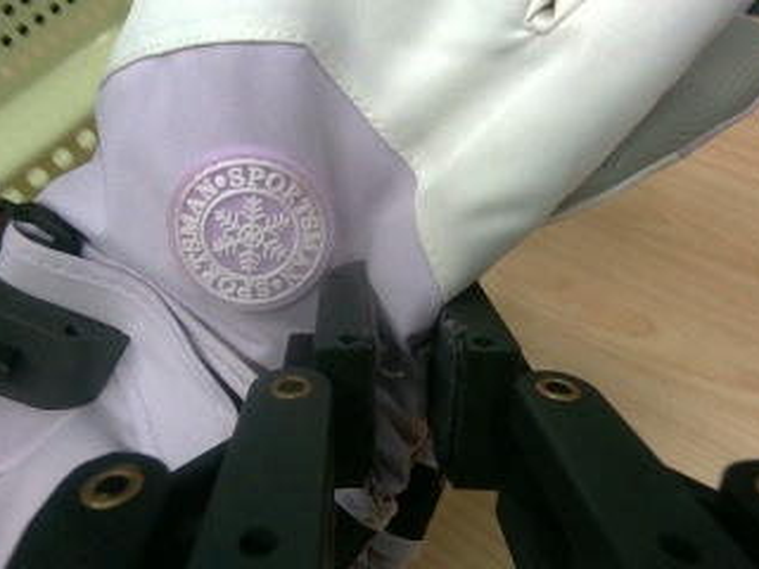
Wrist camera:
Operator: The round snowflake badge — how wide is it in reality, in inches? Digits only.
Robot: 1.0
Operator: What's the camera depth reading for the fabric, in inches? Digits only.
Robot: 3.7
